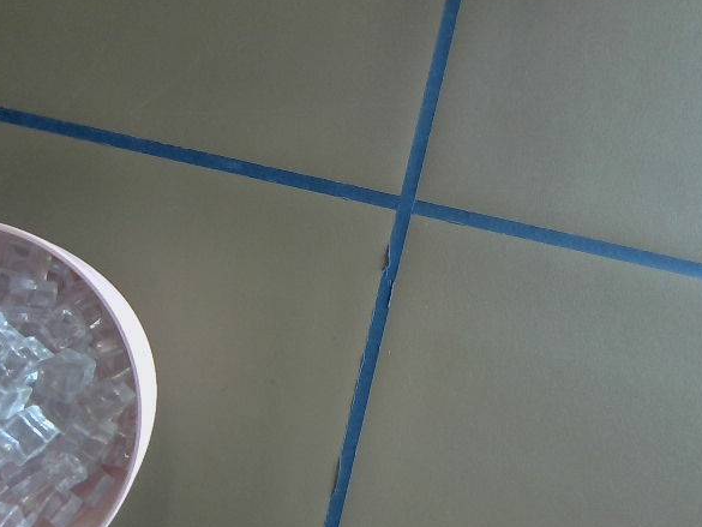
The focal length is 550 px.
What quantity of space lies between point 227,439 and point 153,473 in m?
0.058

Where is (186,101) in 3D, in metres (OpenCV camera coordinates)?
(-0.114, -0.112, 0.386)

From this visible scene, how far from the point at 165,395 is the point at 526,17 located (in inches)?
14.20

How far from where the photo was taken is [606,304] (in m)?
0.380

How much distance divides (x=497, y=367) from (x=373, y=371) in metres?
0.085

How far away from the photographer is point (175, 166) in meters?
0.386

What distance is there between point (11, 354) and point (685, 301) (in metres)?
0.434

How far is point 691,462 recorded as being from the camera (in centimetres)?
37.9

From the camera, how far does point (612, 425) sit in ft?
1.246

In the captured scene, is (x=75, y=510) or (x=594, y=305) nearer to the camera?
(x=75, y=510)

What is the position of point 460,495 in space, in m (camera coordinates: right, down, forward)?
(0.075, 0.160, 0.382)

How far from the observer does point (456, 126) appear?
1.252 feet

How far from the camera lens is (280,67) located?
0.384 m

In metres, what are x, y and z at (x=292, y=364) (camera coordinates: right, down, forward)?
(-0.041, 0.070, 0.384)

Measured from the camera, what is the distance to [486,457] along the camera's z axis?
1.251ft

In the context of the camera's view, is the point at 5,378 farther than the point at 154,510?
No

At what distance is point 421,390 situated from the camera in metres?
0.382

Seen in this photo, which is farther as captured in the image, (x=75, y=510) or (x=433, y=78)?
(x=433, y=78)

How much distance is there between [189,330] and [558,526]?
0.950ft

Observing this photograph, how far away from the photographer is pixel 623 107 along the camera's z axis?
37.9 cm

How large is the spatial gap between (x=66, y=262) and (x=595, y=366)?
13.26 inches
